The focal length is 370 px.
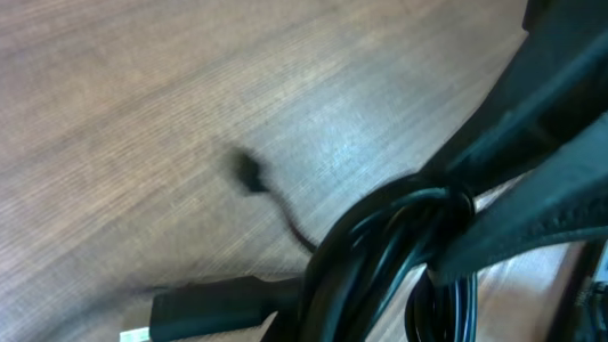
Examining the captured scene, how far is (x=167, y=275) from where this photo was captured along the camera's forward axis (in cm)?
23.3

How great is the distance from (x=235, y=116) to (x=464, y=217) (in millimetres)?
221

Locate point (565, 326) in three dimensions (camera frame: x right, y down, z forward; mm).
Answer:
(277, 165, 373)

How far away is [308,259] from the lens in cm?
27.7

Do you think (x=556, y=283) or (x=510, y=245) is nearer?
(x=510, y=245)

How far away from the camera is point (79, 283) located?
21.2cm

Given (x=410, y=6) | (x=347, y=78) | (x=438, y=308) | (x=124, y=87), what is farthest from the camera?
(x=410, y=6)

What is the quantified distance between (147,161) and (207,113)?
0.181ft

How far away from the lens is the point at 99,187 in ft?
0.757

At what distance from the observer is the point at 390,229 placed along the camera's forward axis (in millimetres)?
86

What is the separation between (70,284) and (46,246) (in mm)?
25

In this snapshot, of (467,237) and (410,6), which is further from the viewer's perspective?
(410,6)

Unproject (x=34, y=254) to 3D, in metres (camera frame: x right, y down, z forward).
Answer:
(-0.149, 0.047, 0.207)

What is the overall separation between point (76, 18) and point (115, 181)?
0.375 feet

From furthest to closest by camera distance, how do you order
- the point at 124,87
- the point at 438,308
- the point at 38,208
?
the point at 124,87 > the point at 38,208 > the point at 438,308

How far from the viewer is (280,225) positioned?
27.6 centimetres

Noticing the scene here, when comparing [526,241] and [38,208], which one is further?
[38,208]

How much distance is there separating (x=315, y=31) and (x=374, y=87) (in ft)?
0.248

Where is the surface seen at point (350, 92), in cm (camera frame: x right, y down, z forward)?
(4.3, -7.1, 34.1)

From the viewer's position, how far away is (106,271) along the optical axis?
0.219m

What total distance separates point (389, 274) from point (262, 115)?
228mm

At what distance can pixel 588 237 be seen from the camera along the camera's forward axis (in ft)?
0.321

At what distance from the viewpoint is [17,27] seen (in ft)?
0.776
